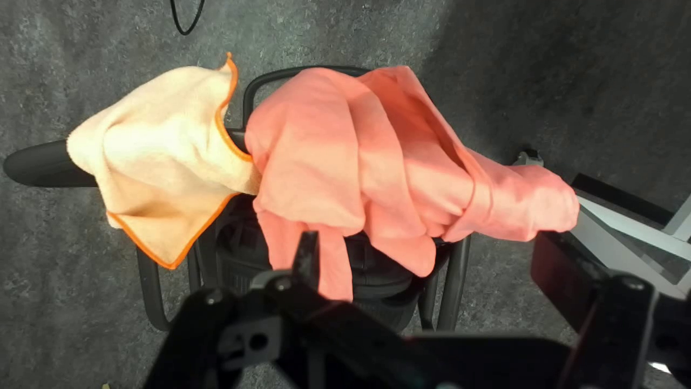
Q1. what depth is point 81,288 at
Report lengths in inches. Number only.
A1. 63.2

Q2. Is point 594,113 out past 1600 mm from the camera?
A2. no

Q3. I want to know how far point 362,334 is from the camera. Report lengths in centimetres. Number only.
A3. 8.8

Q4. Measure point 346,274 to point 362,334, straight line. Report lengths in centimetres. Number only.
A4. 33.6

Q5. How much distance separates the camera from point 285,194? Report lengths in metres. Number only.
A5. 0.309

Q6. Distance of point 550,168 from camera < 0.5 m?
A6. no

